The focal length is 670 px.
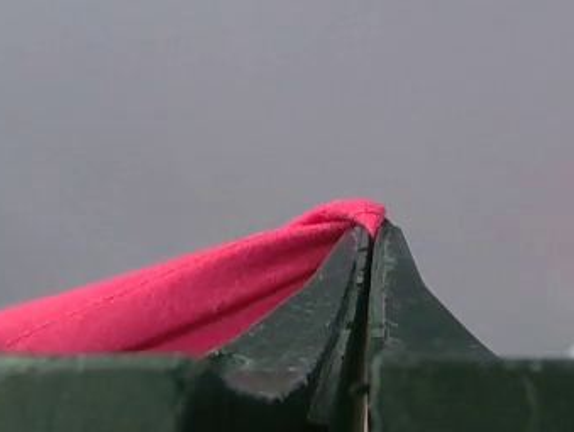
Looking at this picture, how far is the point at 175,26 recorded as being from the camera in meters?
0.619

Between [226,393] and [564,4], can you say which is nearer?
[226,393]

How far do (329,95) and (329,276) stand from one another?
0.538 meters

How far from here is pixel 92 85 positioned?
67.7 centimetres

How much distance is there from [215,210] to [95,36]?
217mm

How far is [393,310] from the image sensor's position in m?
0.093

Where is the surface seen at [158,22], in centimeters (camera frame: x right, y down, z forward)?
(-11.6, -17.7, 62.0)

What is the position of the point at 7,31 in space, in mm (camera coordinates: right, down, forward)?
(-259, -175, 658)

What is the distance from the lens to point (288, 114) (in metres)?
0.654

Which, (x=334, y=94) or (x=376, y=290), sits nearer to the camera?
(x=376, y=290)

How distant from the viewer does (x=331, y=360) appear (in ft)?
0.263

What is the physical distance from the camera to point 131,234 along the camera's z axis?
2.593ft

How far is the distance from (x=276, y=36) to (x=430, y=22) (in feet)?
0.462

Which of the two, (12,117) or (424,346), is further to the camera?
(12,117)

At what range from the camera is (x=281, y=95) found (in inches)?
25.32

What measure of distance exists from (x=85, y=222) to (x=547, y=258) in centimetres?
51.5

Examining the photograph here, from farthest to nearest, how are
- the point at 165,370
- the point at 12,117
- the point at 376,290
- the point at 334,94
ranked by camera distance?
the point at 12,117 > the point at 334,94 > the point at 376,290 > the point at 165,370

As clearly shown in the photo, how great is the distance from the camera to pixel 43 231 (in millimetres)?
811

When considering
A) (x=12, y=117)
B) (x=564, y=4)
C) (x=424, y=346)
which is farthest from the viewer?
(x=12, y=117)

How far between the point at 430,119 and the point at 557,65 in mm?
130

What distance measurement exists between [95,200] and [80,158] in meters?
0.055

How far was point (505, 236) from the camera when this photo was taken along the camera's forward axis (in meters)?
0.694

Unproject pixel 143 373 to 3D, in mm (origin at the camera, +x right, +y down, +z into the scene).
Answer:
(-7, 8, 36)
